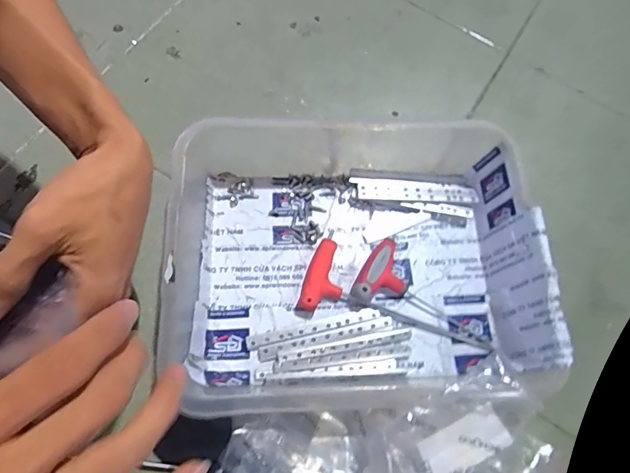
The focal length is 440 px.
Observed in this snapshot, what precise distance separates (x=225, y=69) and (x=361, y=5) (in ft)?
0.67

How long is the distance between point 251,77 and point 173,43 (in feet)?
0.36

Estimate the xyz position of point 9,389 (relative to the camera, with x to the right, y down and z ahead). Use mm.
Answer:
(-120, 60, 172)

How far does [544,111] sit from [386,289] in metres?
0.30

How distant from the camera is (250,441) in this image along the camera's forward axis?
1.163 ft

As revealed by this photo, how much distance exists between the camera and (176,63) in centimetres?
54.8

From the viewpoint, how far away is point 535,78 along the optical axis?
0.54 metres

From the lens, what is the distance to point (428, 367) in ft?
1.39

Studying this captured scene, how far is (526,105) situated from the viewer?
1.741ft

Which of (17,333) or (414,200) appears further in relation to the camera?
(414,200)

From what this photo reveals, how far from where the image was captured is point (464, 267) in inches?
18.14

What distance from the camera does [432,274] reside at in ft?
1.51

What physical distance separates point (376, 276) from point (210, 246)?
0.17 meters

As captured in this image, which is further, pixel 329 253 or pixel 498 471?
pixel 329 253

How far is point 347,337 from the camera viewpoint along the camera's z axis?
1.406 ft

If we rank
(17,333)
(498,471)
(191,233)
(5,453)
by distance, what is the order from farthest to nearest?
(191,233) → (498,471) → (17,333) → (5,453)

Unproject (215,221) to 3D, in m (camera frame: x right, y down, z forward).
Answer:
(-0.107, -0.017, 0.471)

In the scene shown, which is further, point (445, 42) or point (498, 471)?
point (445, 42)

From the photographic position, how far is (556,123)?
0.52 meters

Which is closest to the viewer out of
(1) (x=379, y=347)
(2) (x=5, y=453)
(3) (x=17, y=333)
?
(2) (x=5, y=453)

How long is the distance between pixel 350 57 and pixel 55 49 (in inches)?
14.81

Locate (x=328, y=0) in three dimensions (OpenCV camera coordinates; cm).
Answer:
(1.7, -31.5, 58.6)

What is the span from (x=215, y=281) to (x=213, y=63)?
28.2 centimetres
